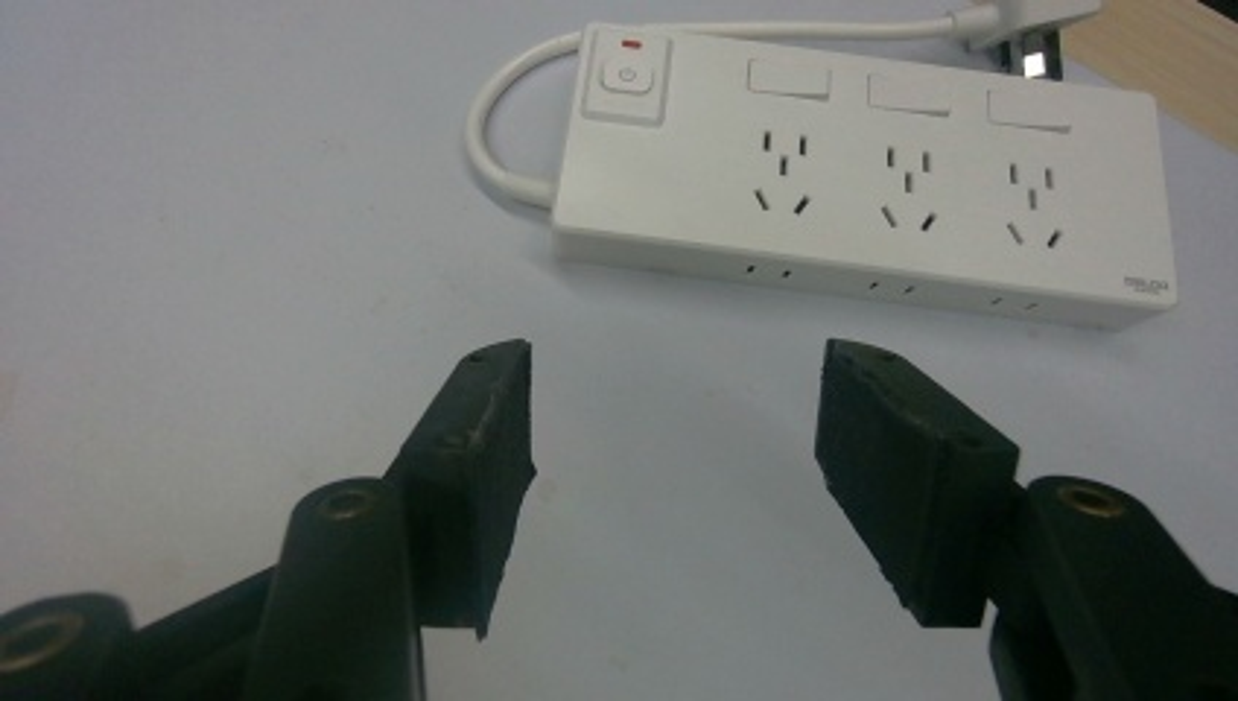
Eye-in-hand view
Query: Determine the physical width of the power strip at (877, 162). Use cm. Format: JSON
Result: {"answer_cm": 8.8}
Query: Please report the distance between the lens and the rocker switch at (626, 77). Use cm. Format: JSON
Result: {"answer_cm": 22.4}
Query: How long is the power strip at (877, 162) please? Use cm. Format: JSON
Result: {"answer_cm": 21.2}
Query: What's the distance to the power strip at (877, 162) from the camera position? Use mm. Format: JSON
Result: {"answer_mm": 221}
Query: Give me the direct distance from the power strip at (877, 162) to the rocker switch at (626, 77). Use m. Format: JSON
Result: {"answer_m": 0.093}
